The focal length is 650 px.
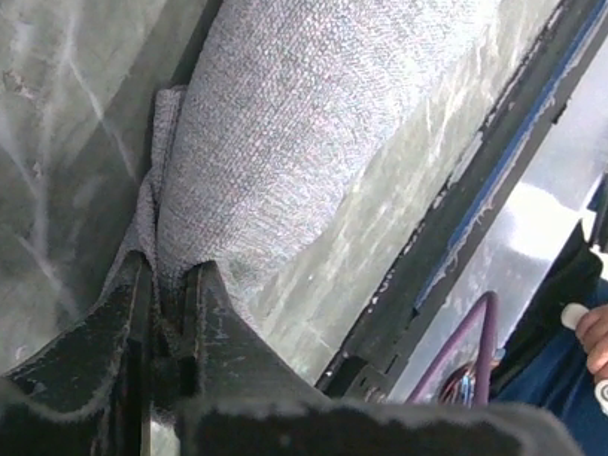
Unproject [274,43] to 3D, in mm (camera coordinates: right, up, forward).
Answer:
(-6, 39, 135)

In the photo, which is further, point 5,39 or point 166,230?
point 166,230

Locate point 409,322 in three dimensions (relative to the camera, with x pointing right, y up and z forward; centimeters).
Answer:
(6.0, -5.5, 39.6)

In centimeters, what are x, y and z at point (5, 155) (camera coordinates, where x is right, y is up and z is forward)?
(-5.7, 1.4, 11.5)

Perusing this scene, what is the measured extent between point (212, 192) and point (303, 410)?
10.8 centimetres

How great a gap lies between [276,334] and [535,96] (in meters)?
0.238

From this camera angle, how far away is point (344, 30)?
0.138 meters

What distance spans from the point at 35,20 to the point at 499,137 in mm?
320

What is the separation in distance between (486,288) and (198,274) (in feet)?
1.548

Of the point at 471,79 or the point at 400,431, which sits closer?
the point at 400,431

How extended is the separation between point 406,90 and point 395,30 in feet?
0.054

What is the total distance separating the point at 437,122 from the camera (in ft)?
0.975

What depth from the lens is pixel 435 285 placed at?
40.5cm

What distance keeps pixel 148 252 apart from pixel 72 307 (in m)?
0.028

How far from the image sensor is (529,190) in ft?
1.691

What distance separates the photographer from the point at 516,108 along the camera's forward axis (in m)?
0.387

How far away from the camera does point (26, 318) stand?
0.460 ft

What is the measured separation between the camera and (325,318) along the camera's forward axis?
299mm

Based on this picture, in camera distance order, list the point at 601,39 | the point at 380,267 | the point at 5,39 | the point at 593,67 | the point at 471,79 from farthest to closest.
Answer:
the point at 593,67 > the point at 601,39 > the point at 380,267 > the point at 471,79 > the point at 5,39

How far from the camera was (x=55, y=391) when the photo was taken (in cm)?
7.1

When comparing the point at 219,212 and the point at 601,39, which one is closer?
the point at 219,212

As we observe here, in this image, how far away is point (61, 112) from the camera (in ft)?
0.398

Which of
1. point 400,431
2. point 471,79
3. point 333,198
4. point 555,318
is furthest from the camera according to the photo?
point 555,318
